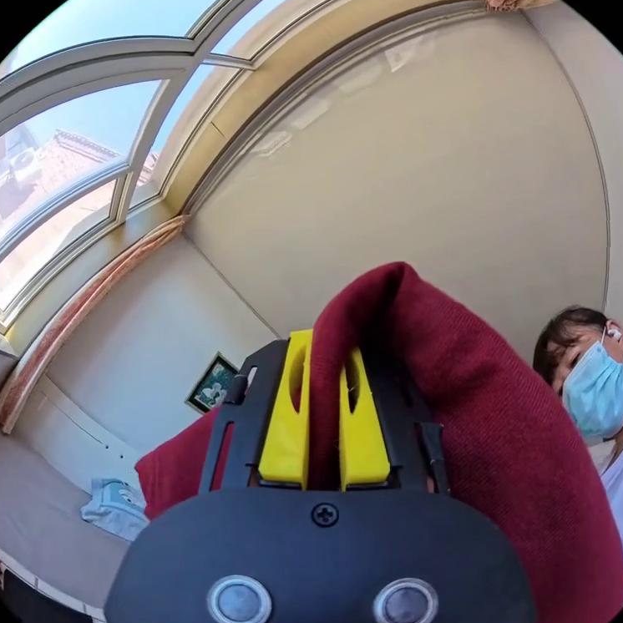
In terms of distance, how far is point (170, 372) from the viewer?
245.6cm

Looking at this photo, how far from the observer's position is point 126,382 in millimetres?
2035

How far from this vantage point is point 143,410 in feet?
6.812

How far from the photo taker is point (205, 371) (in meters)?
2.785

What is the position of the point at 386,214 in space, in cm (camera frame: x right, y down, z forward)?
(64.6, -86.1, 190.8)

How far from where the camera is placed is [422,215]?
176.9 centimetres

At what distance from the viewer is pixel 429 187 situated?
63.13 inches

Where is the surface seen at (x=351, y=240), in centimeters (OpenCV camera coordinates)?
(38.2, -69.9, 221.8)

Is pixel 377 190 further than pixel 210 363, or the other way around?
pixel 210 363

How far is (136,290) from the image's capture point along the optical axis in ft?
7.781

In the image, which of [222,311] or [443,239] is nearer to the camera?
[443,239]

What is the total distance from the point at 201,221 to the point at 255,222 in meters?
0.838

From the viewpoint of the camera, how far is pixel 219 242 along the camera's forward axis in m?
2.864

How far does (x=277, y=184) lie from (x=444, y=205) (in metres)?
1.527

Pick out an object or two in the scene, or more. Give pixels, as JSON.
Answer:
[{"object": "maroon cardigan", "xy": [496, 444]}]

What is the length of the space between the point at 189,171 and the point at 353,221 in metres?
1.936

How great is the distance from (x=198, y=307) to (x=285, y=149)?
2.177 meters
